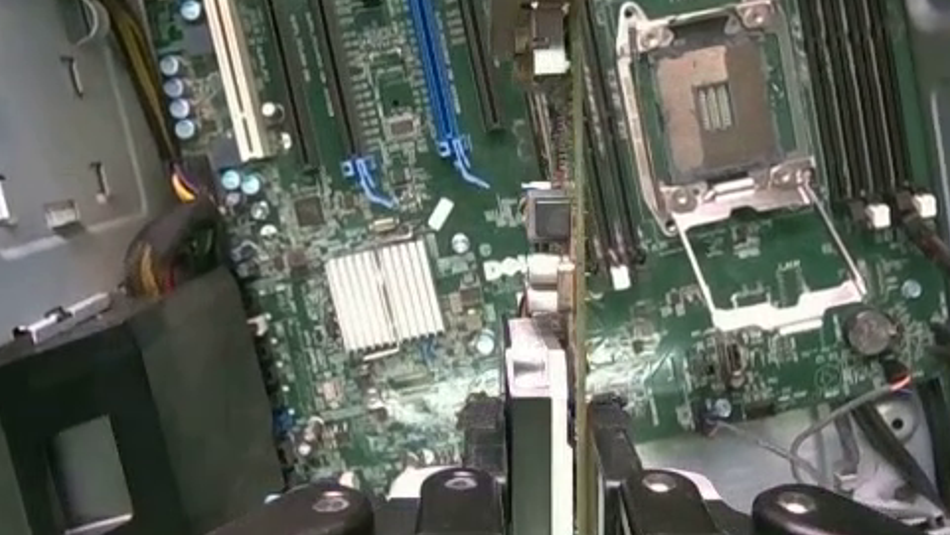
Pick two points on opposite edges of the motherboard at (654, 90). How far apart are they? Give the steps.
True size ≈ 30.9 cm
Endpoints: (214, 181), (906, 39)
Size in the image = sqrt((906 - 214)^2 + (181 - 39)^2) = 706 px
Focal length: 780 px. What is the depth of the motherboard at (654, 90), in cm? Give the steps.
Depth = focal length * true size / size in the image = 780 * 30.9 / 706 = 34.1 cm
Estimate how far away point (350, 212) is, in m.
0.342
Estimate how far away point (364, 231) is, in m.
0.343
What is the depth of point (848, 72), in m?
0.341
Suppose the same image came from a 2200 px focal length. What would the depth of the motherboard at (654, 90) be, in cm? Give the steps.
Depth = focal length * true size / size in the image = 2200 * 30.9 / 706 = 96.3 cm
